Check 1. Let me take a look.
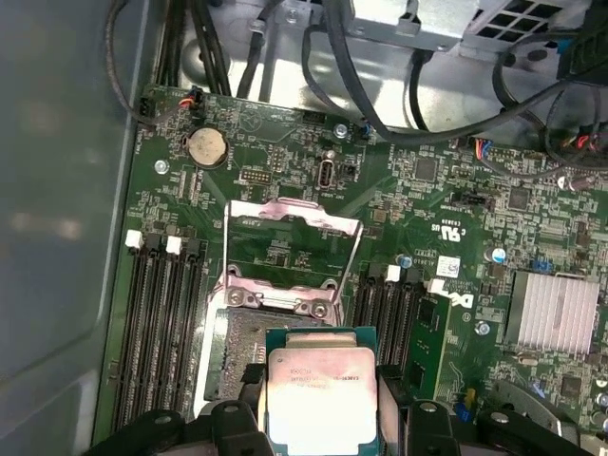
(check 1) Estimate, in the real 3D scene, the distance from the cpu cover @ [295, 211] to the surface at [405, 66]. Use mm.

112

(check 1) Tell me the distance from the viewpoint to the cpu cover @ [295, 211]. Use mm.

209

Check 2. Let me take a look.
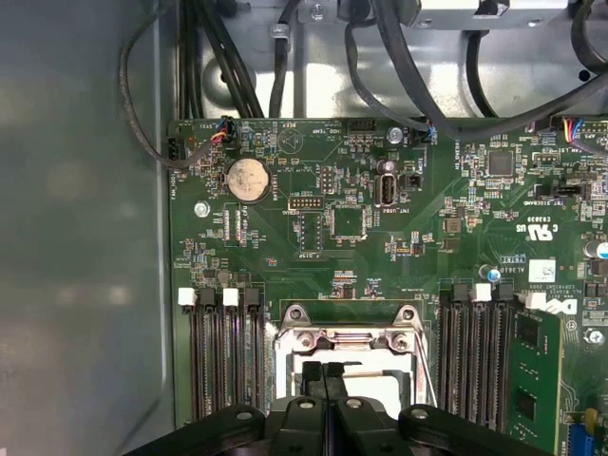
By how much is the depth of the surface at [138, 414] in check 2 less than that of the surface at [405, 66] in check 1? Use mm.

68

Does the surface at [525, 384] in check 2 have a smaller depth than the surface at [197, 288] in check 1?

Yes

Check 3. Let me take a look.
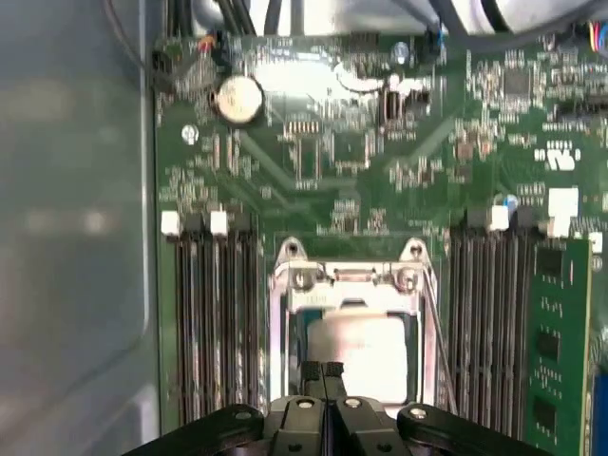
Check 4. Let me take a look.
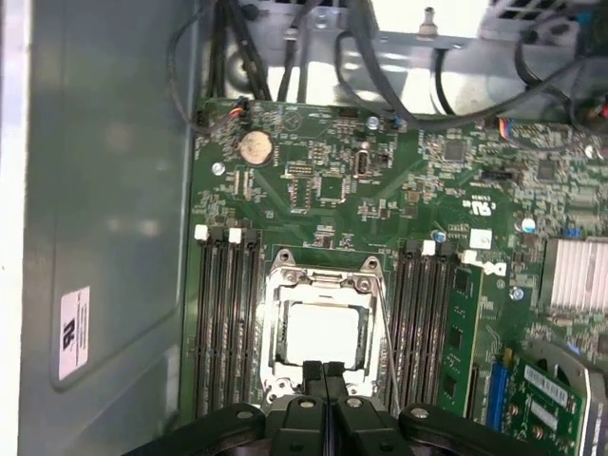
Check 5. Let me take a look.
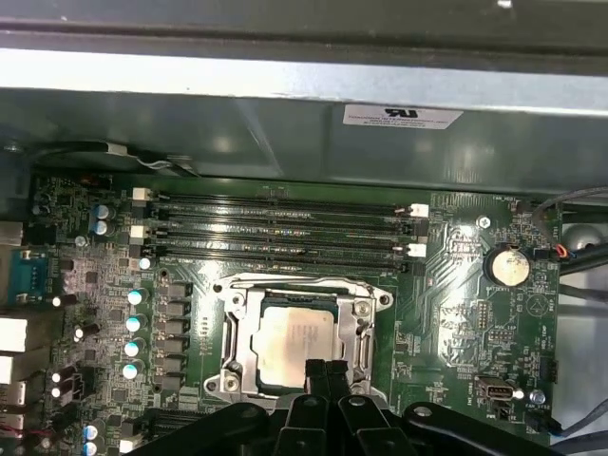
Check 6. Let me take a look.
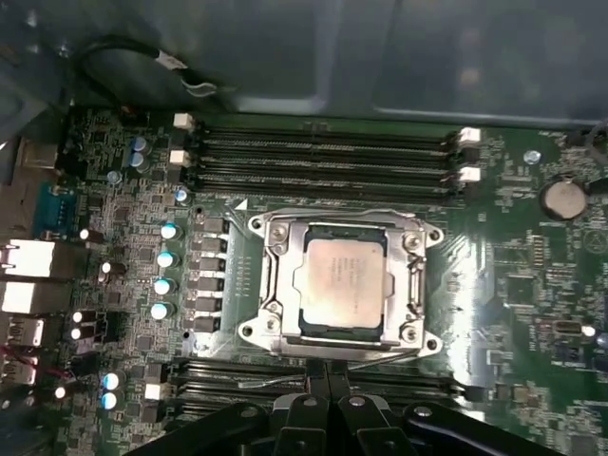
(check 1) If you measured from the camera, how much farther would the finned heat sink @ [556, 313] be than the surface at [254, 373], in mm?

70

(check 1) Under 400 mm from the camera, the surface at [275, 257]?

Yes

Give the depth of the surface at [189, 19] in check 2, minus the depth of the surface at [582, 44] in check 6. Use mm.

53

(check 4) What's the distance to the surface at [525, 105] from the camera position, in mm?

240

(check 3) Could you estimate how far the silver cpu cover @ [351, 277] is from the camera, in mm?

166

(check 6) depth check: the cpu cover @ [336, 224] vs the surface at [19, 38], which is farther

cpu cover @ [336, 224]

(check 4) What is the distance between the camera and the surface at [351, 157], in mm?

236

